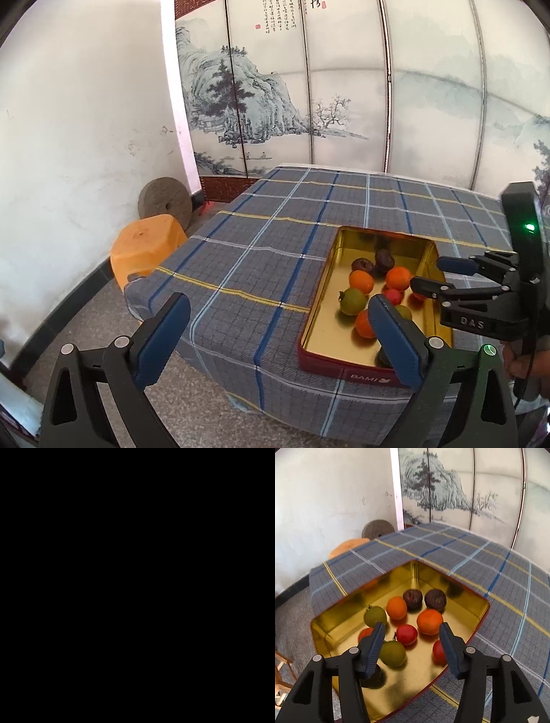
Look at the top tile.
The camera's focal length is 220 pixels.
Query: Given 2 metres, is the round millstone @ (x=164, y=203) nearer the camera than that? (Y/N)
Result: Y
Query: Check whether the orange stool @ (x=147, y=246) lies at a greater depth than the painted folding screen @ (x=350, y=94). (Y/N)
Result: N
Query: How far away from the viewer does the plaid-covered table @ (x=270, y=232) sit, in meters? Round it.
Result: 0.45 metres
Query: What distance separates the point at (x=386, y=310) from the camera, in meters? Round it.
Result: 0.09 metres
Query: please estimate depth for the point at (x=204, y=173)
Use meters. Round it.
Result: 1.78 metres
